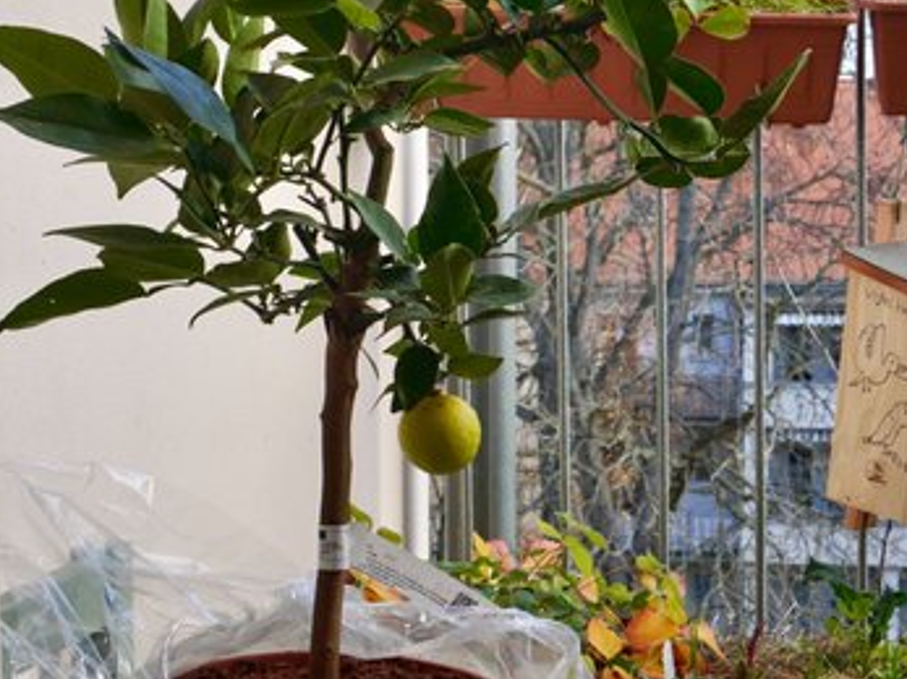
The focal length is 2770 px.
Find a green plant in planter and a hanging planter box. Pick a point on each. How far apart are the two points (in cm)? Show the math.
Green plant in planter: at (335, 105), depth ~ 183.9 cm
Hanging planter box: at (701, 50), depth ~ 293.1 cm
Gap in the image plane ~ 34.6 cm
Depth gap = 293.1 - 183.9 = 109.2 cm
Total distance = sqrt(gap in the image plane**2 + depth gap**2) = sqrt(34.6**2 + 109.2**2) = 114.6 cm
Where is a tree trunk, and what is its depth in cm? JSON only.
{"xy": [333, 494], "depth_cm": 194.4}
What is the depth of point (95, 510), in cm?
213.3
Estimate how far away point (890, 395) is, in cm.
289.2
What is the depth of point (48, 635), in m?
1.982
